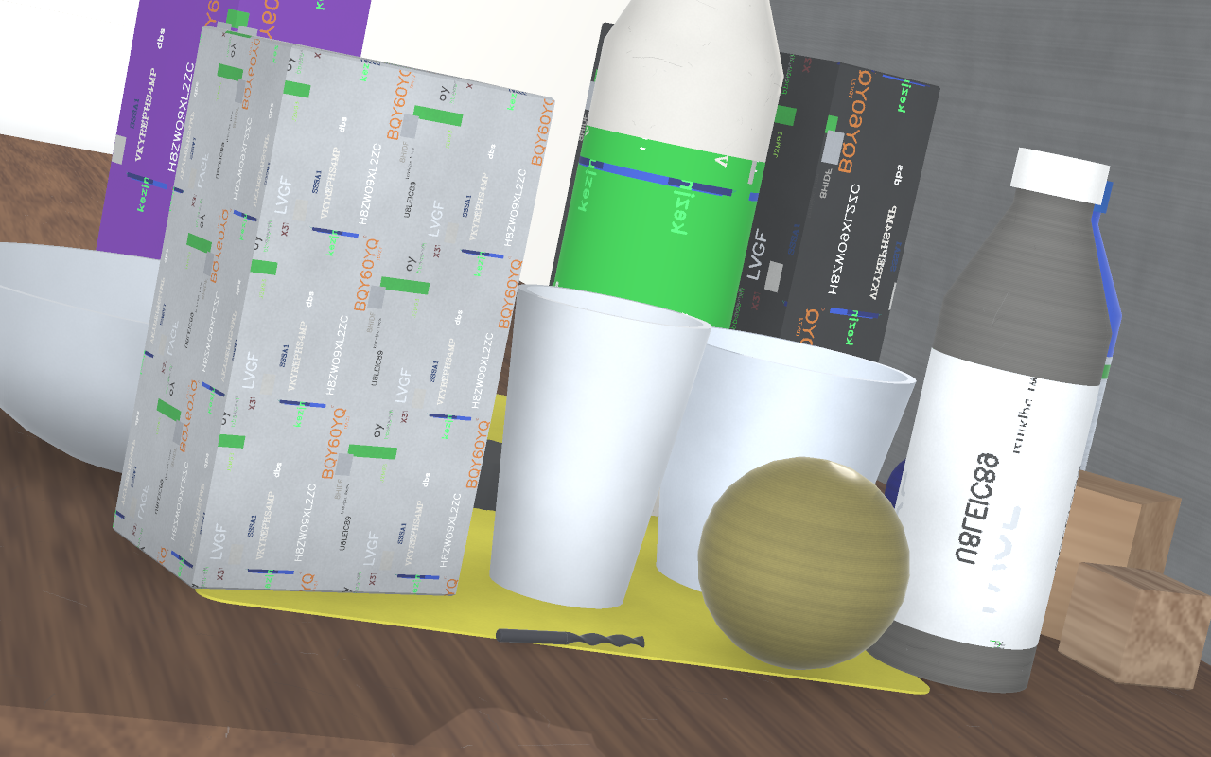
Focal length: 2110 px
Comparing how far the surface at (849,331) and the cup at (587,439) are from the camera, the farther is the surface at (849,331).
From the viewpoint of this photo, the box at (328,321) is sixty-two centimetres away.
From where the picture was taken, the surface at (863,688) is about sixty-seven centimetres away.
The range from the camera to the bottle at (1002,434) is sixty-eight centimetres.
